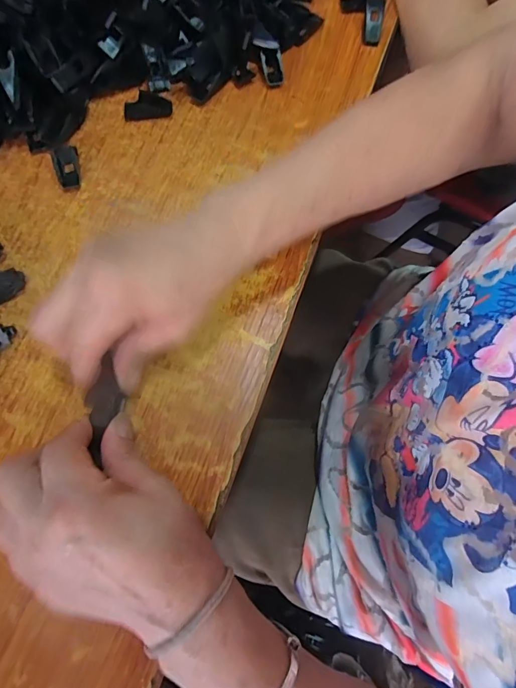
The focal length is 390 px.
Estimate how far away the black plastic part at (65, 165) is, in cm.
32.9
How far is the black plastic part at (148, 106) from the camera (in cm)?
34.4
